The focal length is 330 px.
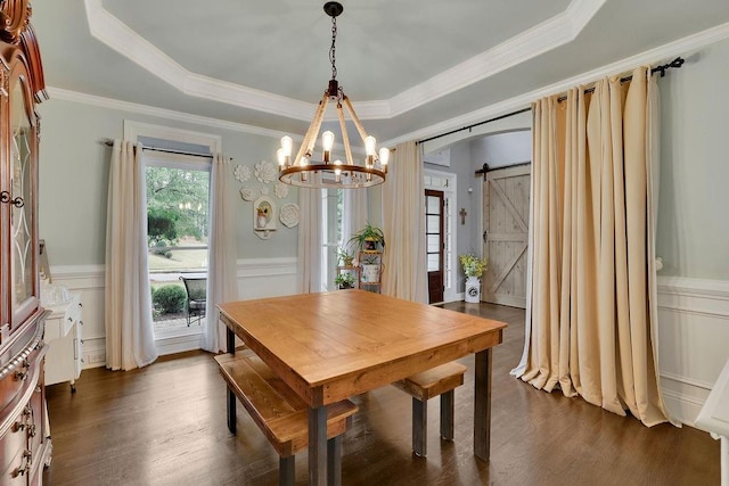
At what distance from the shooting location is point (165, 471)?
1.80 m

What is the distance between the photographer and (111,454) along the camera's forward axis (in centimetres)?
193

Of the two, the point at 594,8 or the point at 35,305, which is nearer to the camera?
the point at 35,305

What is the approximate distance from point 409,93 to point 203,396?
3.32m

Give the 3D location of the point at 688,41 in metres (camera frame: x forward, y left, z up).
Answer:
(2.20, -2.13, 1.32)

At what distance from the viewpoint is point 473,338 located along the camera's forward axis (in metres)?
1.67

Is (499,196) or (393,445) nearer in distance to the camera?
(393,445)

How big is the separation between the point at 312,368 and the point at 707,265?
8.66ft

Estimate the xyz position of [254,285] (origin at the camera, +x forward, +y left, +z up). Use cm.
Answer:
(400, 131, -50)

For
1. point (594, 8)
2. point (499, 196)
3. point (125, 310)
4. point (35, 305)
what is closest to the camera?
point (35, 305)

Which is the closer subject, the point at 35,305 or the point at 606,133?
the point at 35,305

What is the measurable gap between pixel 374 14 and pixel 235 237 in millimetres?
2633

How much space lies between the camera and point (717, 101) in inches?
84.5

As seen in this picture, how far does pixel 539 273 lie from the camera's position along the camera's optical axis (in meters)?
2.82

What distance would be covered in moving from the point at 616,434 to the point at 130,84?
447cm

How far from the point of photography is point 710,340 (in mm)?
2186

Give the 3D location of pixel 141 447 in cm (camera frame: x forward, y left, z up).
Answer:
(200, 133, -122)

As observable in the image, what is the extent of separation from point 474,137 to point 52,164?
399cm

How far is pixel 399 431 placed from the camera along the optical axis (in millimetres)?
2176

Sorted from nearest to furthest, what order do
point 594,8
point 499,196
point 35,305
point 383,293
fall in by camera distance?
point 35,305
point 594,8
point 383,293
point 499,196

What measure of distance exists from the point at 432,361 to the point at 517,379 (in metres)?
1.89

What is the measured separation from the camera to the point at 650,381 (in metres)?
2.33

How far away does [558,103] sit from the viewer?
110 inches
